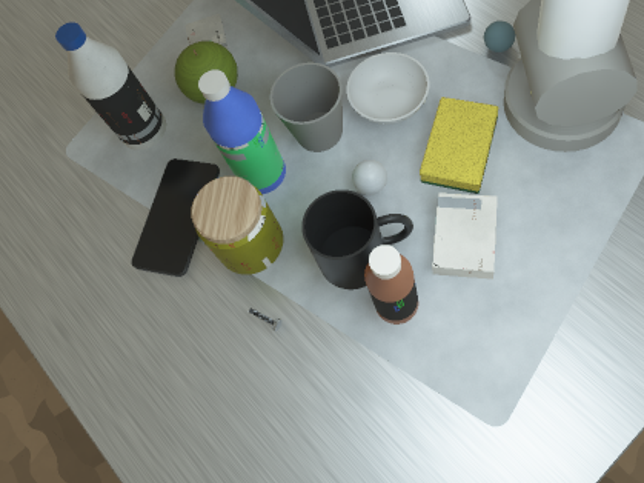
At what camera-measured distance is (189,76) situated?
87.9 cm

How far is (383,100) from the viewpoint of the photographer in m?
0.890

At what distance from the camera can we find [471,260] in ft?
2.516

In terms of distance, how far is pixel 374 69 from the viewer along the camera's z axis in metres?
0.896

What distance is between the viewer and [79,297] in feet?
2.844

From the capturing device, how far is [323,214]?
78.1cm

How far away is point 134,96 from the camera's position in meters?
0.849

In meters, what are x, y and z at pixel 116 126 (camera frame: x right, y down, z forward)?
(-0.263, -0.147, 0.880)

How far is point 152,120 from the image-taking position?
0.902m

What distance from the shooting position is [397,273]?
26.33 inches

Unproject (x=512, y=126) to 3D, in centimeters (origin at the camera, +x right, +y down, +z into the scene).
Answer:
(23.3, -14.1, 84.0)
